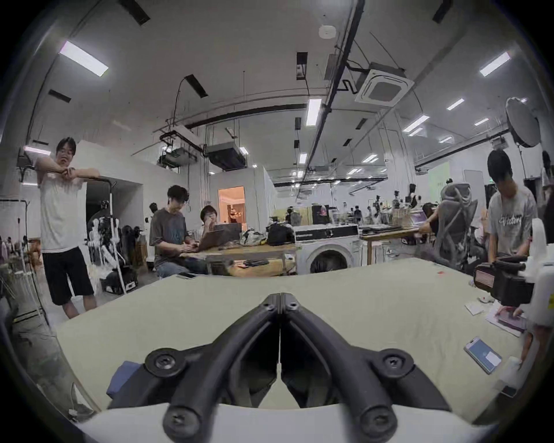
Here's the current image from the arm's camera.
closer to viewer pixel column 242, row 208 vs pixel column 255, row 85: pixel column 255, row 85
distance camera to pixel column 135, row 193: 3.7m
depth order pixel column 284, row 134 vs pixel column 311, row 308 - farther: pixel column 284, row 134
